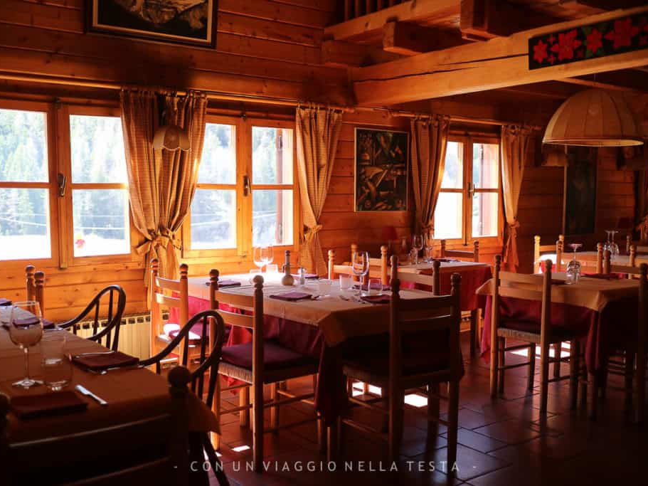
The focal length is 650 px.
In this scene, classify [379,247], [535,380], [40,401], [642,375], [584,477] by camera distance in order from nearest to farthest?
[40,401]
[584,477]
[642,375]
[535,380]
[379,247]

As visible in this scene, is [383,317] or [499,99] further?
[499,99]

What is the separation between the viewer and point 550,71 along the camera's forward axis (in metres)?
4.68

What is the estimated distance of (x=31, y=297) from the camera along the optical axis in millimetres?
4089

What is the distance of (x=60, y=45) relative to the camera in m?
4.75

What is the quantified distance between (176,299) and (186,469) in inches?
89.3

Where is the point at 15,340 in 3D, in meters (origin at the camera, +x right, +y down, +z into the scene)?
(-0.96, 0.30, 2.04)

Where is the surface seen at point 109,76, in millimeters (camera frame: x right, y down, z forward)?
(-1630, -1267, 4979)

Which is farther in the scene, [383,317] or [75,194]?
[75,194]

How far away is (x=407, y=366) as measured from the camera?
330cm

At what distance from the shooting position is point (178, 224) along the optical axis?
5307 mm

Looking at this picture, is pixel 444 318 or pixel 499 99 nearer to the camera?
pixel 444 318

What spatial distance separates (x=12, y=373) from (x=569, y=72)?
13.1ft

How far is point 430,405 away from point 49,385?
2.29m

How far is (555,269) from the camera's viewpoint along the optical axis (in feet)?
21.5

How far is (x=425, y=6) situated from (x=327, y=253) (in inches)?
95.7

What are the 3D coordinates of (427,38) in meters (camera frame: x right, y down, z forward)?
(0.86, -1.71, 5.46)

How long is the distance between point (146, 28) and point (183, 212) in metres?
1.45

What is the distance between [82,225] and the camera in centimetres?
500

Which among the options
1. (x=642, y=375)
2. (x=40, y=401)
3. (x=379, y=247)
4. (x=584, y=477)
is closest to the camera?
(x=40, y=401)

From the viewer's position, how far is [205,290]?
4083 mm

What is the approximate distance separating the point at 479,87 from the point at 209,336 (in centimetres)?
293

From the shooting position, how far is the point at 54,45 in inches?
186
